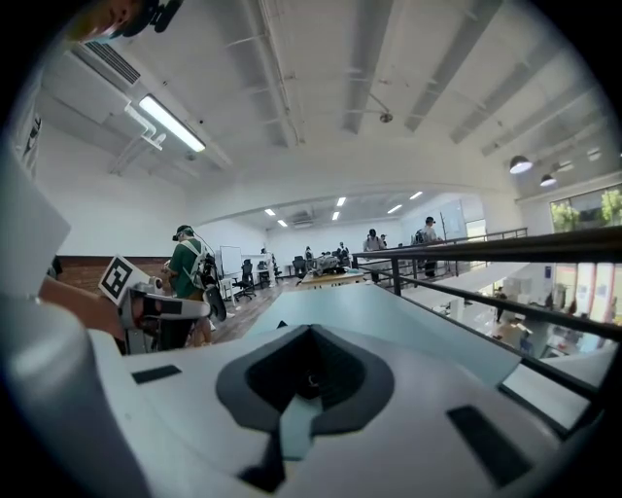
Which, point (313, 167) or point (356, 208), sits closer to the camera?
point (313, 167)

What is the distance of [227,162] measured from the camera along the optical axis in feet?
8.594

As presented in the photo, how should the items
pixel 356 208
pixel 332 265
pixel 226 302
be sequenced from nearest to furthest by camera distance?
pixel 332 265 < pixel 226 302 < pixel 356 208

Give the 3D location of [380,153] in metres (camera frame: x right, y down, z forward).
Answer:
(1.512, -2.155, 2.737)

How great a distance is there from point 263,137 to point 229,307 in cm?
403.6

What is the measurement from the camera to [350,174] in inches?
107.30

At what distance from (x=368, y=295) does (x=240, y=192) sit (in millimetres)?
3029

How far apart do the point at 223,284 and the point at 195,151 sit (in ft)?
10.395

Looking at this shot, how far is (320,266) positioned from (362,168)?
220.7cm

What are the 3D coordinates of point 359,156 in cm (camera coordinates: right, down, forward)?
(99.5, -200.4, 273.3)

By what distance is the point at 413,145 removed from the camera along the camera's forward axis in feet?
8.938

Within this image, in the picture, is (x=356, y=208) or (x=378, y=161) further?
(x=356, y=208)

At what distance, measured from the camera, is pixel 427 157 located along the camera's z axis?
8.921 feet

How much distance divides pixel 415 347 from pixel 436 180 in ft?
13.433

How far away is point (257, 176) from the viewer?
9.030ft

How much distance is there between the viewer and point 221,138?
204.9cm

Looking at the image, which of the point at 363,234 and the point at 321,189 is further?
the point at 363,234

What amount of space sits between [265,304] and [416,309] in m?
3.556

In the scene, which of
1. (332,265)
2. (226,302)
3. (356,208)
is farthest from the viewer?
(356,208)

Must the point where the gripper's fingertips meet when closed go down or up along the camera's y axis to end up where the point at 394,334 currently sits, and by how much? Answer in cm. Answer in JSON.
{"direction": "down", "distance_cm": 24.5}

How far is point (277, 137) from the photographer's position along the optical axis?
2.502m

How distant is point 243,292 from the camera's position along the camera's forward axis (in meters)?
4.422

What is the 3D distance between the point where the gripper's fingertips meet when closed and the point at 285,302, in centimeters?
100.5

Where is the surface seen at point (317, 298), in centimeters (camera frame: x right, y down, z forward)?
(3.6, 35.2, 104.5)

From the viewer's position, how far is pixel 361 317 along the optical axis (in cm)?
62.5

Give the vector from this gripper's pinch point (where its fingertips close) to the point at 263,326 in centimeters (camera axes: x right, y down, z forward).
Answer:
(-22.9, 31.8, 54.1)

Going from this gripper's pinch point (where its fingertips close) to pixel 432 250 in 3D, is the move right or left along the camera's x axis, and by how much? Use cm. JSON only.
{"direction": "right", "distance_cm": 69.7}
